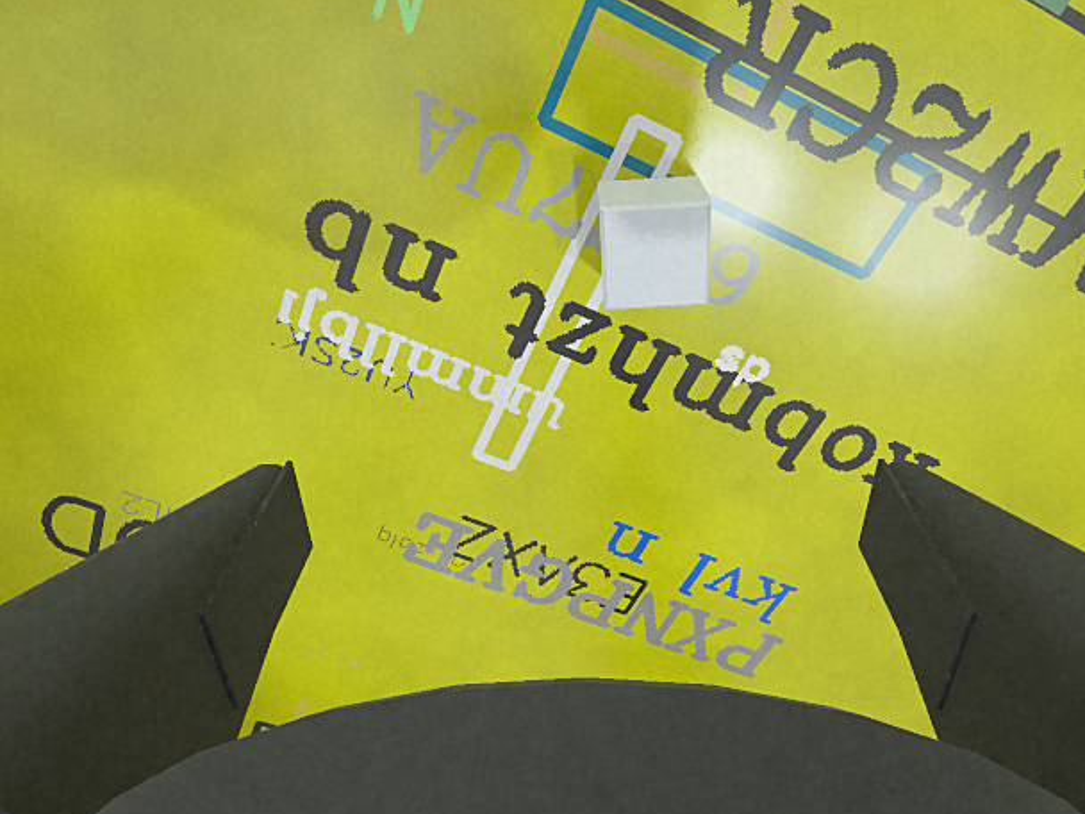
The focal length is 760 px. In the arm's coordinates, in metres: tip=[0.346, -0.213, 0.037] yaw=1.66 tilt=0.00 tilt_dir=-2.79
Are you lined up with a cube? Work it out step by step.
Cube: at (654, 243)
Going straight down, the gripper lands at: (582, 252)
Error right in the image ≈ 0.017 m
Error up in the image ≈ 0.011 m
Image right, in the arm's axes = (cos(yaw), sin(yaw)) = (cos(1.66), sin(1.66)) = (-0.089, 0.996)
Image up, in the arm's axes = (-sin(yaw), cos(yaw)) = (-0.996, -0.089)
Move = error right · image right + error up · image up = 0.017 · (-0.089, 0.996) + 0.011 · (-0.996, -0.089) = (-0.012, 0.016) m
Target = tip + move = (0.346, -0.213) + (-0.012, 0.016) = (0.334, -0.197) m
Length of the move = √((-0.012)² + 0.016²) = 0.02000 m
Lined up (within 0.02 m)? 0.02000 ≥ 0.02, so no
